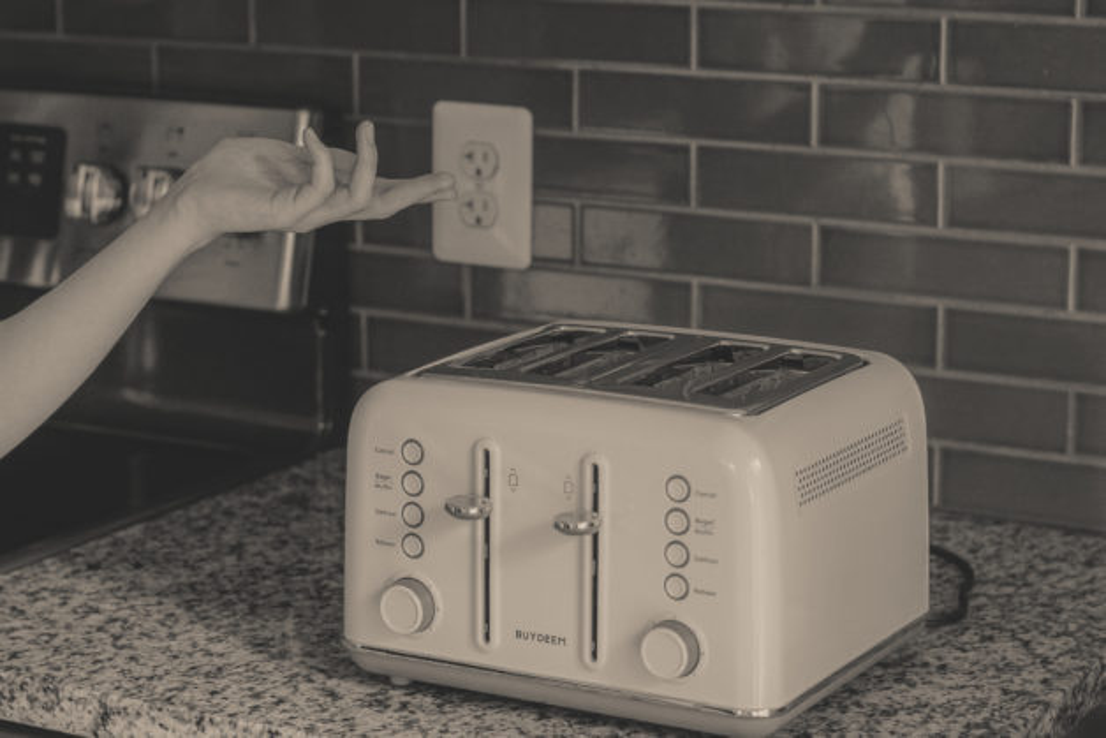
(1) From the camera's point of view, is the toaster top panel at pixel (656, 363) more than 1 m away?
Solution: Yes
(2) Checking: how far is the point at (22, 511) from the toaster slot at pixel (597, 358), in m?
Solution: 0.56
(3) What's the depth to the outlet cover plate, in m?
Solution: 2.23
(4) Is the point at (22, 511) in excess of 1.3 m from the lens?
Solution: Yes
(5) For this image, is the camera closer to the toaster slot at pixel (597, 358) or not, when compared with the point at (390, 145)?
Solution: Yes
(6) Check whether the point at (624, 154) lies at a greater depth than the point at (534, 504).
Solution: Yes
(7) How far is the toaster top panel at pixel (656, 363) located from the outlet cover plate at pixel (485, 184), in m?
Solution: 0.46
